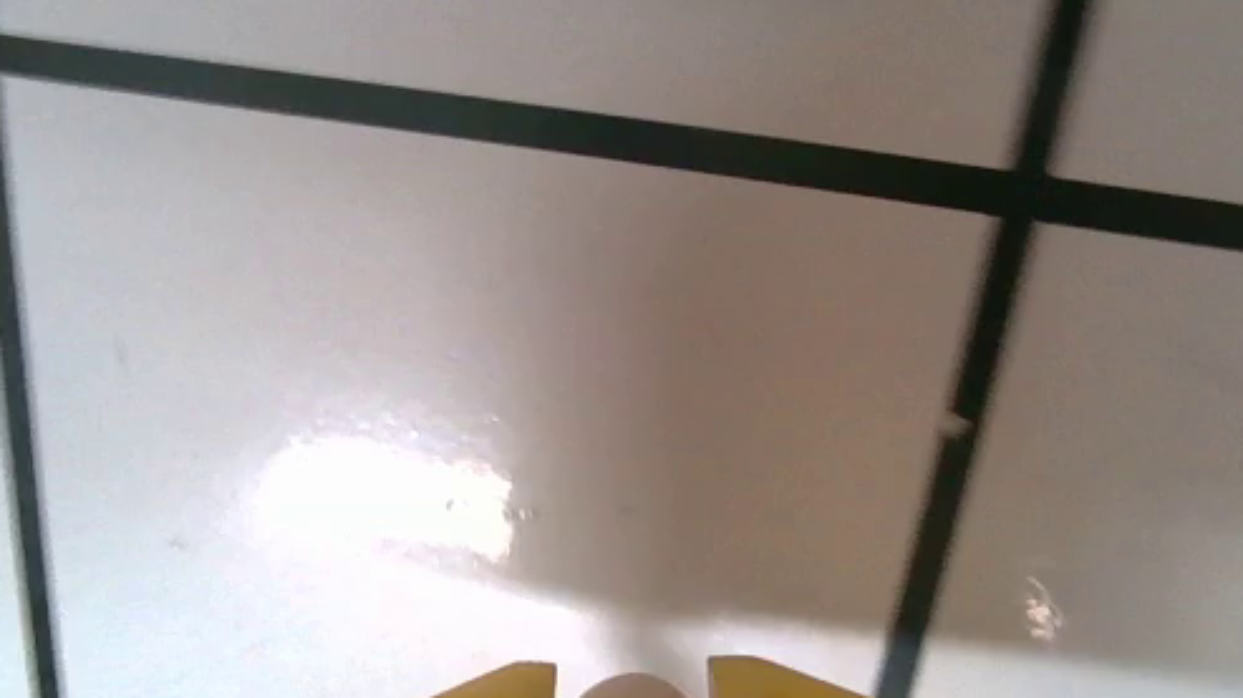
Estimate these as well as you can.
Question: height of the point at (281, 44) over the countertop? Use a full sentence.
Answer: Measured up from the countertop, the point at (281, 44) is at 0.0 cm.

